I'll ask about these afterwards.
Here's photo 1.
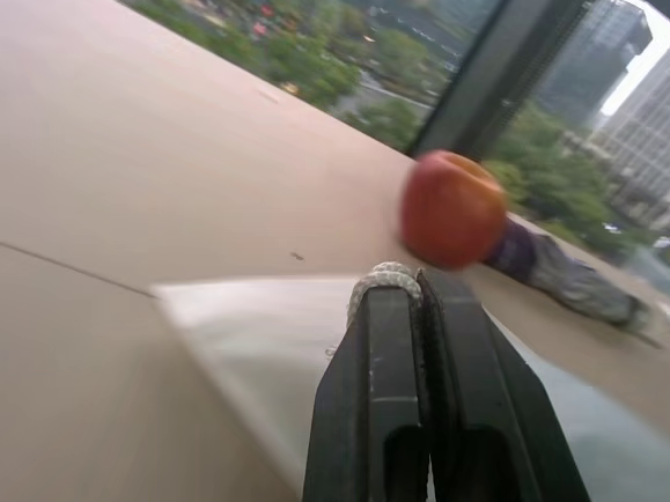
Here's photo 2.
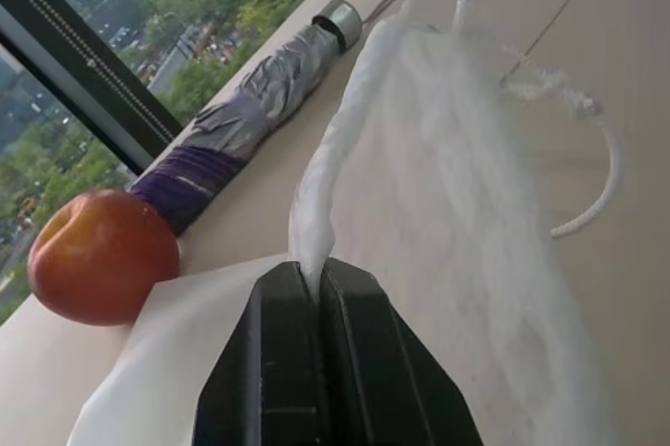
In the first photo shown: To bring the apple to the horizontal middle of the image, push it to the left.
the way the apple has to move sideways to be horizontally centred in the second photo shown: right.
